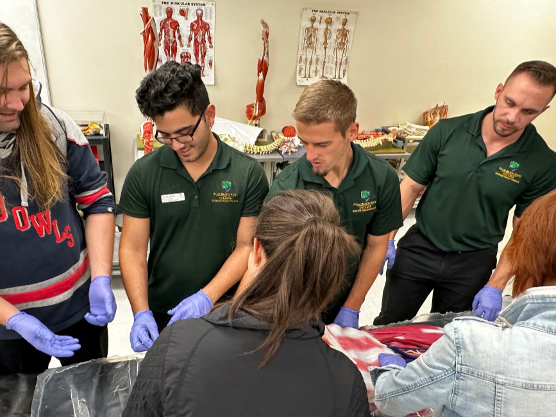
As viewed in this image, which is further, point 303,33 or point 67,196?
point 303,33

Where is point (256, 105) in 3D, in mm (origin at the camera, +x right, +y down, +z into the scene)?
(-183, -878, 3562)

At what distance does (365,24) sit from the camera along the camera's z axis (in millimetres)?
3634

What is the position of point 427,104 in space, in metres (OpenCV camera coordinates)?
(1.44, -1.00, 4.12)

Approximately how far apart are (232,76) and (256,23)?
1.51 feet

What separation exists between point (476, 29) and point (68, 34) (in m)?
3.48

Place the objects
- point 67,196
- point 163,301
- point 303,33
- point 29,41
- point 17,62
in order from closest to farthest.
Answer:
point 17,62 < point 67,196 < point 163,301 < point 29,41 < point 303,33

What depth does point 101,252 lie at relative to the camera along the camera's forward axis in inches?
58.3

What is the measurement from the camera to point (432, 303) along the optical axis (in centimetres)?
217

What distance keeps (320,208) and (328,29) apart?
3.07 metres

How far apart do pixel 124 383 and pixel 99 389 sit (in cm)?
7

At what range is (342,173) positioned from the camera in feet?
5.09

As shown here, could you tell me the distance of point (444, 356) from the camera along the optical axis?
965mm

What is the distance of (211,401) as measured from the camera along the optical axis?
2.56ft

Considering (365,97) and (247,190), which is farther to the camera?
(365,97)

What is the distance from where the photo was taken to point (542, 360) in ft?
2.90

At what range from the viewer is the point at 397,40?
3.77m

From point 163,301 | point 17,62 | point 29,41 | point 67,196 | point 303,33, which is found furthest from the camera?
point 303,33

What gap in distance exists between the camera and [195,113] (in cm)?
136

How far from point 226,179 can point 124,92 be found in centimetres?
231

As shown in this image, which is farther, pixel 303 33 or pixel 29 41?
pixel 303 33

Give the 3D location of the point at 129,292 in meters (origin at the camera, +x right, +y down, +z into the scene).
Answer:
(-0.56, 0.32, 1.55)

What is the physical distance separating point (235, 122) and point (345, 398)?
304 centimetres
